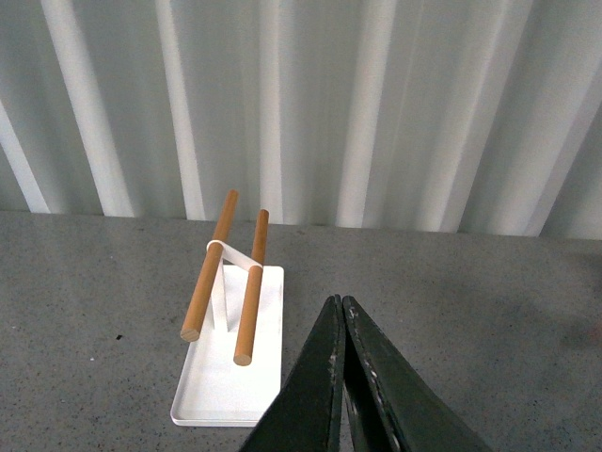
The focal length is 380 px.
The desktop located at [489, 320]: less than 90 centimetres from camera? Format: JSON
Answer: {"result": true}
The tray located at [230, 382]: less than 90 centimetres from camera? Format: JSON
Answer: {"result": true}
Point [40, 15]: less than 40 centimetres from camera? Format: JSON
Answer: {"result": false}
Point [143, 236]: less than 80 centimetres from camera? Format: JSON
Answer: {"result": true}
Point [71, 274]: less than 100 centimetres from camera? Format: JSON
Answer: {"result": true}
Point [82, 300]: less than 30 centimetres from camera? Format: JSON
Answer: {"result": false}
